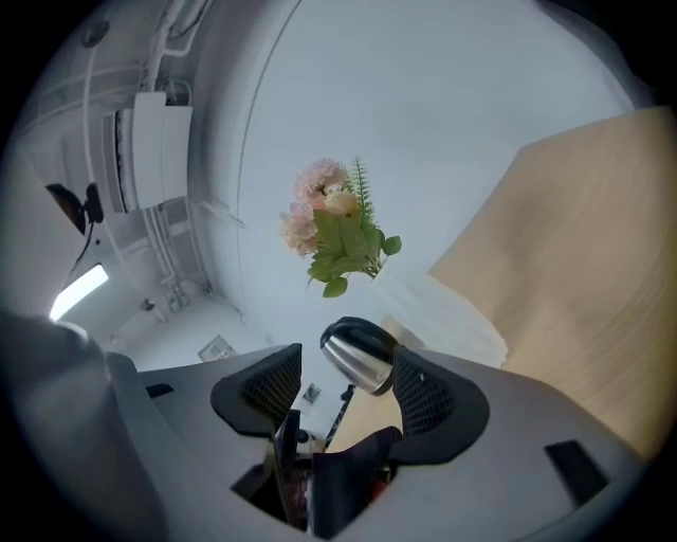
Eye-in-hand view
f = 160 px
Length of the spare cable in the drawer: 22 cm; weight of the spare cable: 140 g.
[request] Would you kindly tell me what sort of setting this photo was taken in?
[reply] An indoor room with pale walls
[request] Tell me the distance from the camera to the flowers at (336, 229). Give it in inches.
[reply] 5.9
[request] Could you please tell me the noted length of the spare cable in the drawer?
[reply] 22 cm
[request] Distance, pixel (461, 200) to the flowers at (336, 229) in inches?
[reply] 22.7
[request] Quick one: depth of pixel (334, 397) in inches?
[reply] 80.0
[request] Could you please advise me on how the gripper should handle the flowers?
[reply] Grip them gently by the stems so the petals and leaves aren't crushed.
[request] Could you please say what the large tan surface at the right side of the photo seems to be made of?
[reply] Wood or a wood-like material
